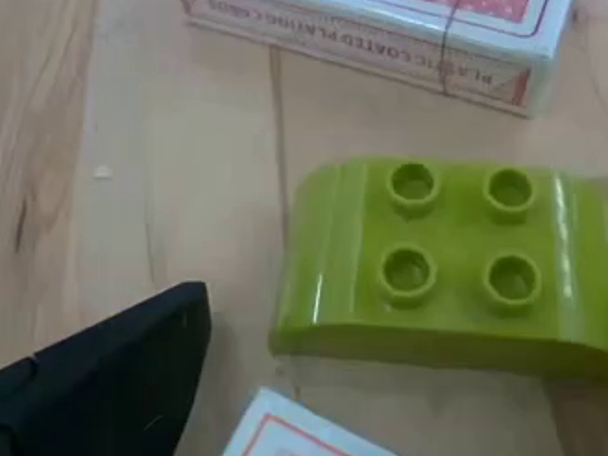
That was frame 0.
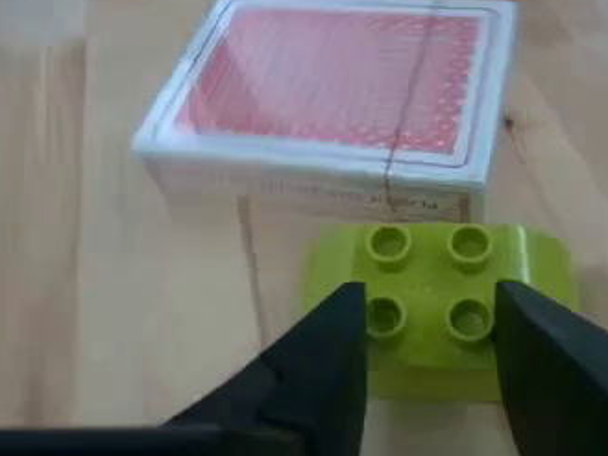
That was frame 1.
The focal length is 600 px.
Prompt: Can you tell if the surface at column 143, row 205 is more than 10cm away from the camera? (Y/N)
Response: Y

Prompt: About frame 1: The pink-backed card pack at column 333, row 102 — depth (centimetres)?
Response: 15.4

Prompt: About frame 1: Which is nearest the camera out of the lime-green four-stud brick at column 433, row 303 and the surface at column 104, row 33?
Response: lime-green four-stud brick at column 433, row 303

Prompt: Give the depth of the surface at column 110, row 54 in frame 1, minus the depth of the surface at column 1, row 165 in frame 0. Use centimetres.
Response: 7.6

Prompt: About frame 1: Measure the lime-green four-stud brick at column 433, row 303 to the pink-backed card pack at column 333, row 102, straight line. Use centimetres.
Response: 6.5

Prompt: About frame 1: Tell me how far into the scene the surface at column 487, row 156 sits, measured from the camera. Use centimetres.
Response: 13.2

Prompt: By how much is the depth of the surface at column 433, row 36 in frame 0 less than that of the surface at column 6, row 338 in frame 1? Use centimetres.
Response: 3.4

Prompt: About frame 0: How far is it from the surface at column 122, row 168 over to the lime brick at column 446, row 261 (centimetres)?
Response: 7.6

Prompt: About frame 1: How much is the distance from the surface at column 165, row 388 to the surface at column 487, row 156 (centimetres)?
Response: 8.9

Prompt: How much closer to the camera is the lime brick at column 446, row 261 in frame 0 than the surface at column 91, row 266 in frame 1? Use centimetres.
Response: 6.9

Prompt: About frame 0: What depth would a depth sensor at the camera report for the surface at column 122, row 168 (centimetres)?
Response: 13.6

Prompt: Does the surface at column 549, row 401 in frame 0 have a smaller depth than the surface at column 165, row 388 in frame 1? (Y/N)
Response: Y

